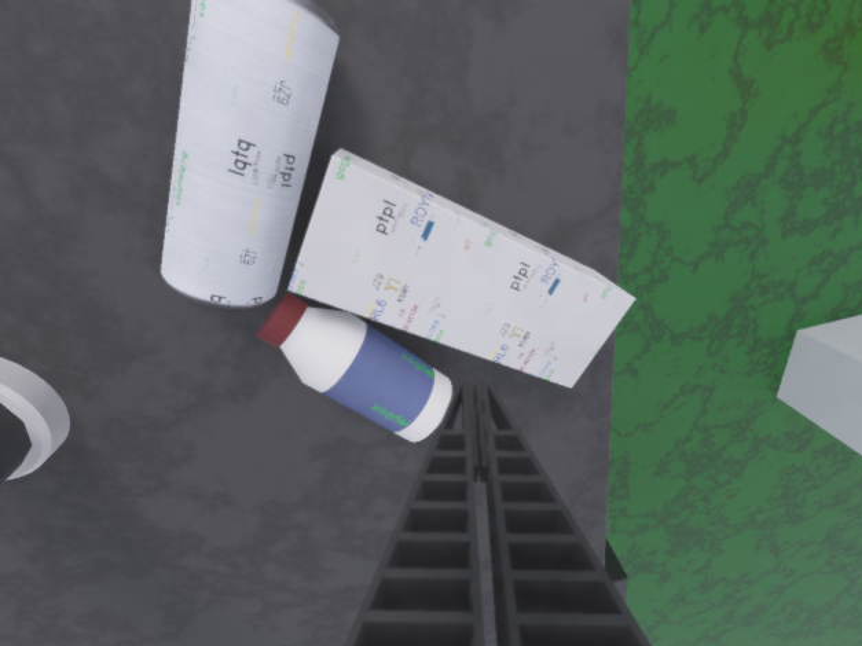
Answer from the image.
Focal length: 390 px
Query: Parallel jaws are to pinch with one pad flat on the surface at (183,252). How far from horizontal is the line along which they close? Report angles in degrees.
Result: Around 63 degrees.
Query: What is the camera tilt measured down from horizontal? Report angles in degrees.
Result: Around 62 degrees.
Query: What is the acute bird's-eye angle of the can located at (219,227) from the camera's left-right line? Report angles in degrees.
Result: Around 68 degrees.
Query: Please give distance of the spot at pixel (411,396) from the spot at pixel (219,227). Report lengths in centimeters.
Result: Around 13 cm.
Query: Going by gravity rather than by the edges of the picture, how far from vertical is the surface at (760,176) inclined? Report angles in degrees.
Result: Around 90 degrees.
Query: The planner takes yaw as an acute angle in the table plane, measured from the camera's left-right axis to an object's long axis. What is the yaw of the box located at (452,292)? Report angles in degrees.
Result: Around 25 degrees.
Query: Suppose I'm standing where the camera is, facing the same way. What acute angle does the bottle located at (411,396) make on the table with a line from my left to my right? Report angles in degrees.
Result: Around 41 degrees.
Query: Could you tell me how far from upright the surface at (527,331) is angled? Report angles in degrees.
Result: Around 90 degrees.
